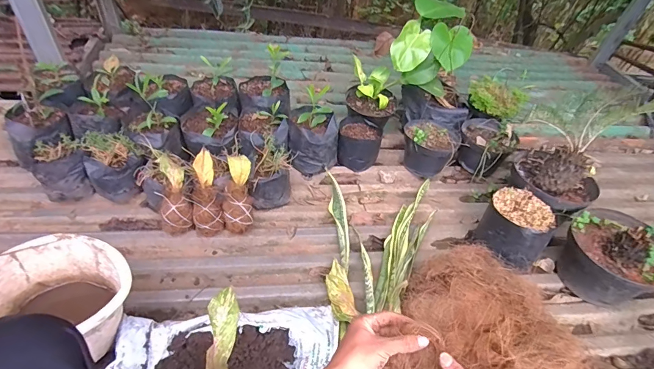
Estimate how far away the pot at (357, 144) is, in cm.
117.4
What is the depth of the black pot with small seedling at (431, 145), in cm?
117.1
